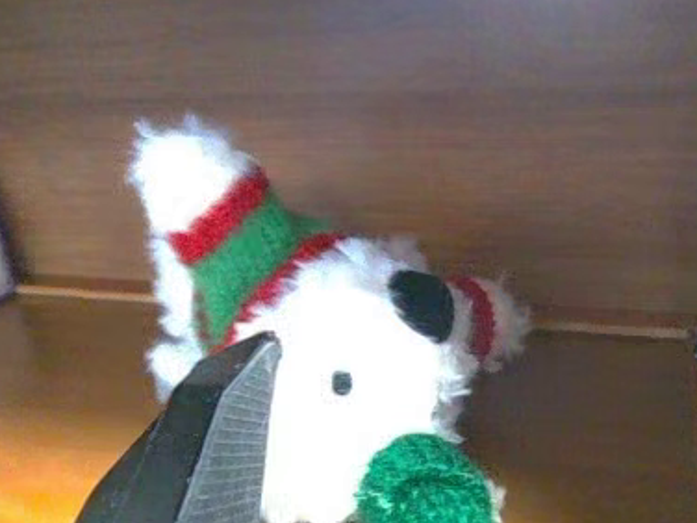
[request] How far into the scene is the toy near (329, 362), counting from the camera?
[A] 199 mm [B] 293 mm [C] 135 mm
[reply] [A] 199 mm
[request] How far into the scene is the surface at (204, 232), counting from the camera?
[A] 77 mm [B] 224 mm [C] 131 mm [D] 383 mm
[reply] [B] 224 mm
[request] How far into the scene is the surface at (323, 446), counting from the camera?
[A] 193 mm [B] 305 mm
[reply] [A] 193 mm
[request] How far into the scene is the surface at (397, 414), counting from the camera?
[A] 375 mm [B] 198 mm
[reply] [B] 198 mm
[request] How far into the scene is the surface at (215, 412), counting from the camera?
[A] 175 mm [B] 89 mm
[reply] [B] 89 mm
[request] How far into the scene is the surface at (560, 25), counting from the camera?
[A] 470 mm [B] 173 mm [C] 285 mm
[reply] [C] 285 mm
